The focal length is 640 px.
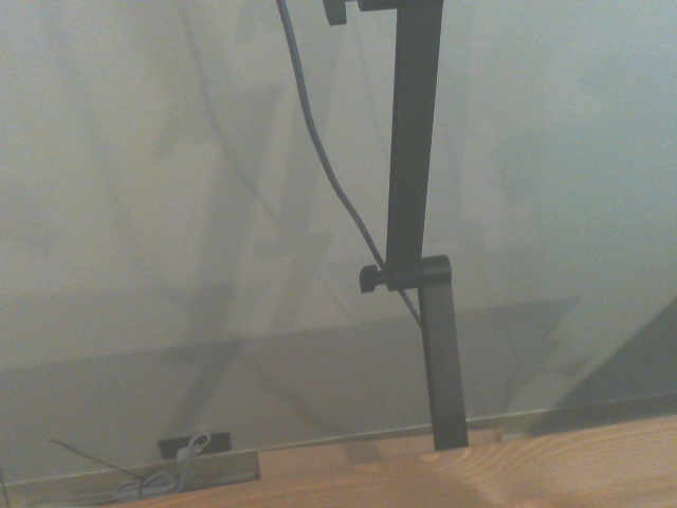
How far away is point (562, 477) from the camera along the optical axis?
0.468 metres

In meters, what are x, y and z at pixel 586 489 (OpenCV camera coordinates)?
(0.180, 0.163, 0.463)

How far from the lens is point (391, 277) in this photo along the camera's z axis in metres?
0.554

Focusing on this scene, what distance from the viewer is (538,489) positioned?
1.512 feet

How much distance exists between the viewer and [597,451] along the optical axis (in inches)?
18.96

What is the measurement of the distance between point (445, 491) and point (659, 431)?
177mm

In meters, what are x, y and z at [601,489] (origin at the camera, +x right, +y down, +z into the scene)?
(0.191, 0.164, 0.463)

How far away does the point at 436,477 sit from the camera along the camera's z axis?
462mm

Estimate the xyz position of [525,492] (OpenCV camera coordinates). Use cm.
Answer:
(13.5, 16.4, 45.9)

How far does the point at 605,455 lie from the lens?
18.91 inches

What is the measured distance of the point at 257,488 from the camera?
45.2cm

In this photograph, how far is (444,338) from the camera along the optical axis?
540 mm

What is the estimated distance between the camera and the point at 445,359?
0.535 m
